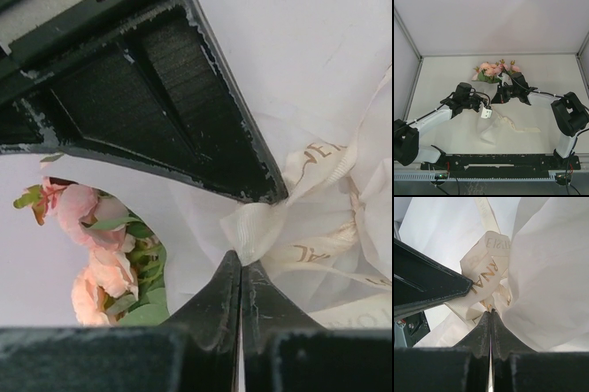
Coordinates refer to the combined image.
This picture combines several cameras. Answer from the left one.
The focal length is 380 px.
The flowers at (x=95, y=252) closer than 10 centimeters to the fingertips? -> No.
